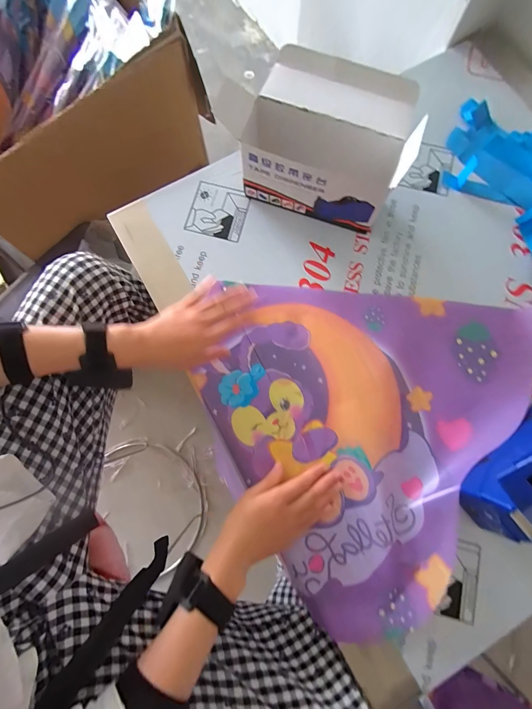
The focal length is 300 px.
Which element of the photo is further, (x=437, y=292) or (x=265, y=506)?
(x=437, y=292)

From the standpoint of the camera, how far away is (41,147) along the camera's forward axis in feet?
1.947

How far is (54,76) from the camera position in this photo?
0.714 metres

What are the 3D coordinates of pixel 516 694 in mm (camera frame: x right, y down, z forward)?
(379, 515, 454)

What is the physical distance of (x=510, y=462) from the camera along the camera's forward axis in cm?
36.3

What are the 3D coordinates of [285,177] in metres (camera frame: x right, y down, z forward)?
(0.027, -0.249, 0.422)

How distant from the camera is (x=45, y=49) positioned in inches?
27.96

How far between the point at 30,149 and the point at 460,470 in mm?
926

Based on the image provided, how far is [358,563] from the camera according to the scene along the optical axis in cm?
39.1

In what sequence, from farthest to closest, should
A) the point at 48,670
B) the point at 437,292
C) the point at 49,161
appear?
the point at 49,161 > the point at 437,292 > the point at 48,670

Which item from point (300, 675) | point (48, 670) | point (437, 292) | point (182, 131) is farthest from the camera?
point (182, 131)

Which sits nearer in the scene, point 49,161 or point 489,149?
point 489,149

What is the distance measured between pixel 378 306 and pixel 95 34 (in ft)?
2.792

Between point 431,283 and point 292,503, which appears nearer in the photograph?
point 292,503

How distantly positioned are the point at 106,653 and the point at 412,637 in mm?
360

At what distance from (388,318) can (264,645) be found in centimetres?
48.3

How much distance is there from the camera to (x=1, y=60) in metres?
0.747

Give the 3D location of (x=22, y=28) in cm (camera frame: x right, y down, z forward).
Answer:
(-58.5, -78.3, 72.1)

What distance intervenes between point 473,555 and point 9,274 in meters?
1.143

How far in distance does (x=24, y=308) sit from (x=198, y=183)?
0.321 m

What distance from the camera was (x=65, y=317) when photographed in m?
0.385

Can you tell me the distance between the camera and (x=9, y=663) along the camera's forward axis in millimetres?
267

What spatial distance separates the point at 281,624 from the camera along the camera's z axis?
424 millimetres
